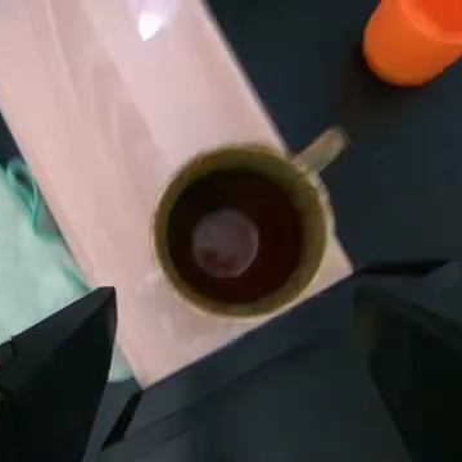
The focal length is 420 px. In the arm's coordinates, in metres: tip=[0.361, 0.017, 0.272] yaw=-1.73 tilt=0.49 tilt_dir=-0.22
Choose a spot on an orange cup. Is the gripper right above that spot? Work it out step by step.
Orange cup: pixel (422, 32)
Going straight down, the gripper lands at: (212, 301)
Gap right in the picture ≈ 0.165 m
Gap up in the picture ≈ 0.200 m
Picture right, in the arm's axes = (cos(yaw), sin(yaw)) = (cos(-1.73), sin(-1.73)) = (-0.159, -0.987)
Picture up, in the arm's axes = (-sin(yaw), cos(yaw)) = (0.987, -0.159)
Move = gap right × picture right + gap up × picture up = 0.165 × (-0.159, -0.987) + 0.200 × (0.987, -0.159) = (0.171, -0.195) m
Goal = tip + move = (0.361, 0.017) + (0.171, -0.195) = (0.532, -0.178) m
Distance to move = √(0.171² + (-0.195)²) = 0.259 m
Lined up (within 0.02 m)? 0.259 ≥ 0.02, so no
